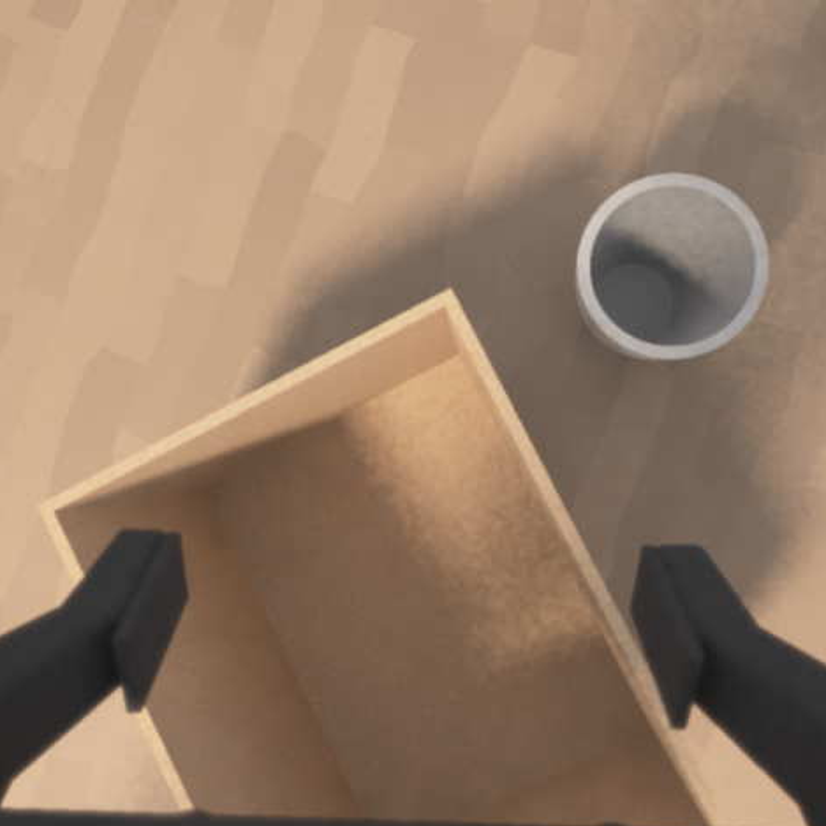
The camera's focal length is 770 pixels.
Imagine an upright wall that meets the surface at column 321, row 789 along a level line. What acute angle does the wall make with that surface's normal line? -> 90°
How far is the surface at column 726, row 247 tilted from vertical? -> 7°
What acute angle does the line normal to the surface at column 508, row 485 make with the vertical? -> 0°
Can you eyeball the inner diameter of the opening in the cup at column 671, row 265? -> 2 inches
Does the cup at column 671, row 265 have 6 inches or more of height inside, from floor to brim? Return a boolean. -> false
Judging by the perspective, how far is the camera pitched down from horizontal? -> 84°
